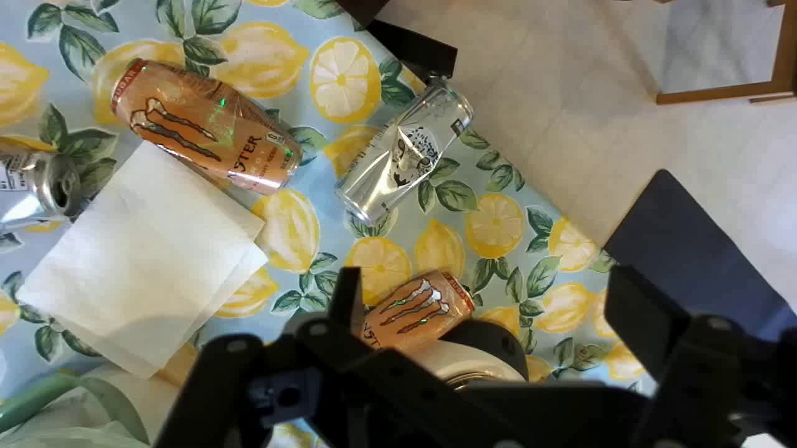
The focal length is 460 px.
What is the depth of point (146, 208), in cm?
42.3
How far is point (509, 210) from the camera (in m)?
0.523
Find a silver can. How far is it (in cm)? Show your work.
Location: (394, 163)
Opposite edges: (348, 208), (462, 95)
Size in the image = sqrt((462 - 348)^2 + (208 - 95)^2) = 161 px
Physical size ≈ 15.3 cm
Distance from the camera = focal length * physical size / size in the image = 460 * 15.3 / 161 = 43.7 cm
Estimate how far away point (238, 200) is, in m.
0.447
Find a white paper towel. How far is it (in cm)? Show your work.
Location: (156, 256)
Opposite edges: (85, 341), (216, 187)
Size in the image = sqrt((216 - 85)^2 + (341 - 187)^2) = 202 px
Physical size ≈ 18.7 cm
Distance from the camera = focal length * physical size / size in the image = 460 * 18.7 / 202 = 42.6 cm
